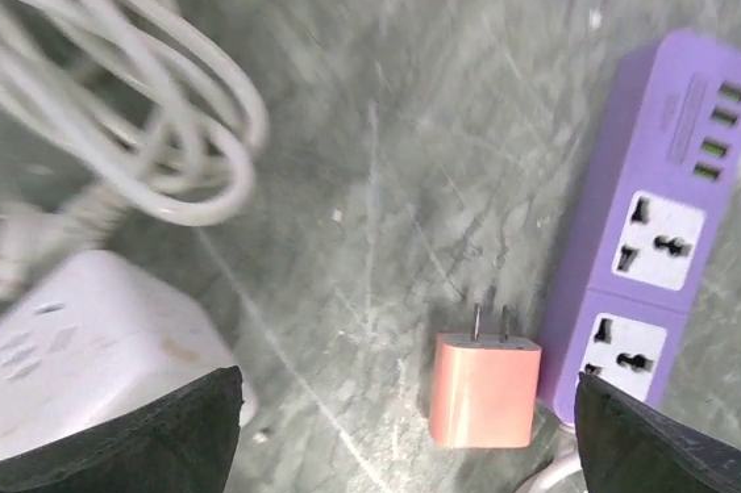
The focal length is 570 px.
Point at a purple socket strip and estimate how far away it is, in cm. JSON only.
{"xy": [650, 278], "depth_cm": 22.9}
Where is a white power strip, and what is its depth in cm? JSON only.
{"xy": [58, 350], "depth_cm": 17.1}
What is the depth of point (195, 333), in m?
0.18
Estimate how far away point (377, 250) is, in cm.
23.5
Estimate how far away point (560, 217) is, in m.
0.25
